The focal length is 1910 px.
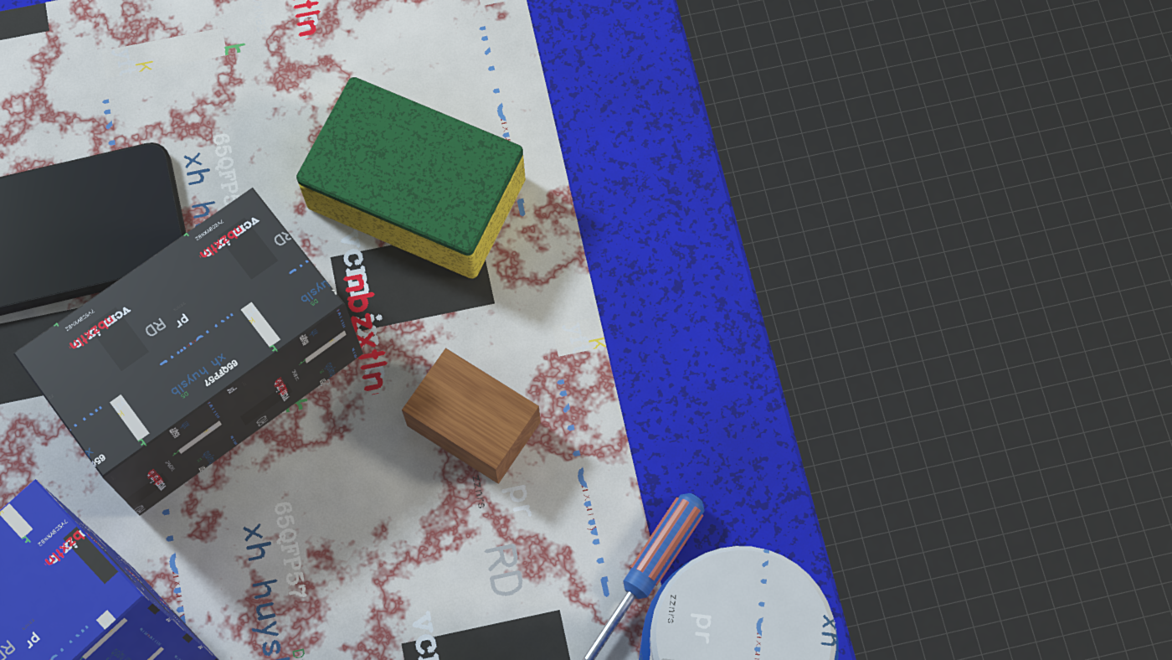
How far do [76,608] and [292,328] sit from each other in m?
0.180

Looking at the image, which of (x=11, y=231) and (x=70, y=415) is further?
(x=11, y=231)

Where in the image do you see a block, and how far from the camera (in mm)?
(471,415), 876 mm

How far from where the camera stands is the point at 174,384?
835 mm

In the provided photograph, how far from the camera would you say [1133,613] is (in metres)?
1.759

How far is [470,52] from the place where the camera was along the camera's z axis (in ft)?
3.173

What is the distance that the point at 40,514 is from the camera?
720 mm

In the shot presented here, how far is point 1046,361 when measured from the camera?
1.839 meters

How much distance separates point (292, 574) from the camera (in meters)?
0.880

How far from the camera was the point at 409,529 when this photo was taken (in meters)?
0.886

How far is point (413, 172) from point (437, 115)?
32 mm

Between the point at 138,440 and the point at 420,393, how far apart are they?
0.429 ft

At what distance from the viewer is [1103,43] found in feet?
6.397

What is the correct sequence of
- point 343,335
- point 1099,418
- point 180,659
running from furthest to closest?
1. point 1099,418
2. point 343,335
3. point 180,659

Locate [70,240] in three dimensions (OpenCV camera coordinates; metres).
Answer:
(-0.250, -0.043, 0.926)

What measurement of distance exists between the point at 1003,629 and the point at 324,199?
3.413 ft

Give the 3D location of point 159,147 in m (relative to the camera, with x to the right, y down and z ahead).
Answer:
(-0.211, -0.090, 0.942)

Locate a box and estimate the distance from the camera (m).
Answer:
(192, 351), 0.840 m

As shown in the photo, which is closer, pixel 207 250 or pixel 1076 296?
pixel 207 250
